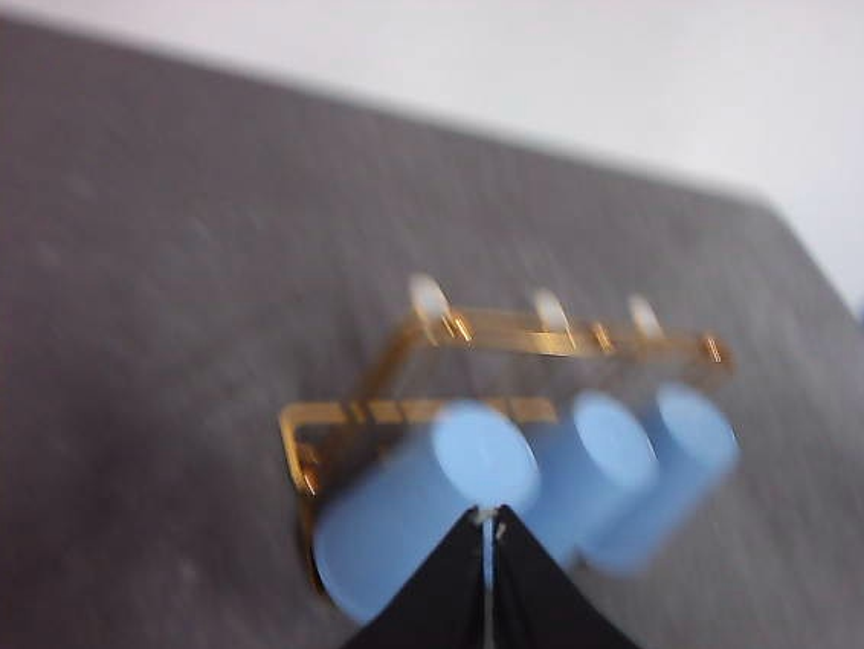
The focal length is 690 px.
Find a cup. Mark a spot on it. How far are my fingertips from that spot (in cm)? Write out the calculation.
Where the fingertips would meet: at (493, 530), depth ≈ 12.3 cm
Cup: at (467, 461), depth ≈ 31.0 cm
Ahead = object depth - fingertip depth = 31.0 - 12.3 = 18.7 cm
Right of the fingertips ≈ -1.0 cm
Down from the fingertips ≈ 1.4 cm
Straight-line distance = √(ahead² + right² + down²) = √(18.7² + (-1.0)² + 1.4²) = 18.8 cm
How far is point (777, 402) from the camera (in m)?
0.77
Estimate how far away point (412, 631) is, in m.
0.08
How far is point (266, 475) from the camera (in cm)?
42.8
